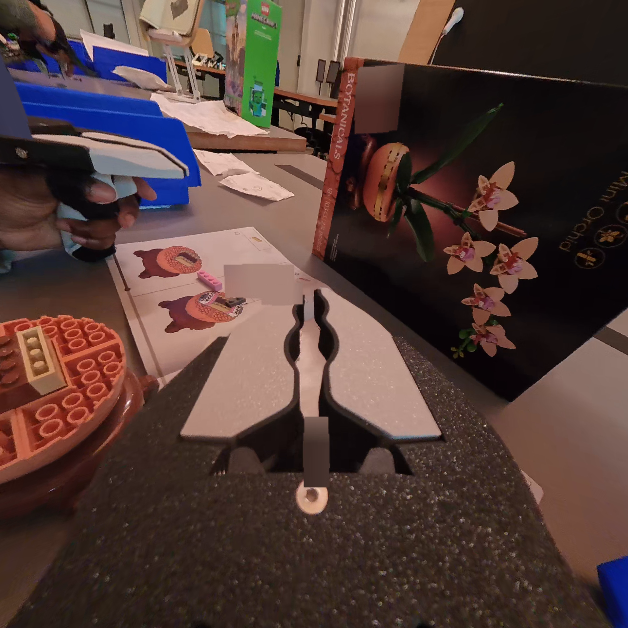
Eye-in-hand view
Of point x=390, y=39 and point x=205, y=231, the one with the larger depth is point x=390, y=39.
Point x=239, y=627 is at a depth of four centimetres.
Out of point x=298, y=219 and point x=99, y=304, the one further from the camera is point x=298, y=219.
Taking depth into account, point x=205, y=231 and point x=390, y=39 are five hundred sixty-one centimetres apart.
Point x=129, y=145 is at a depth of twenty centimetres.
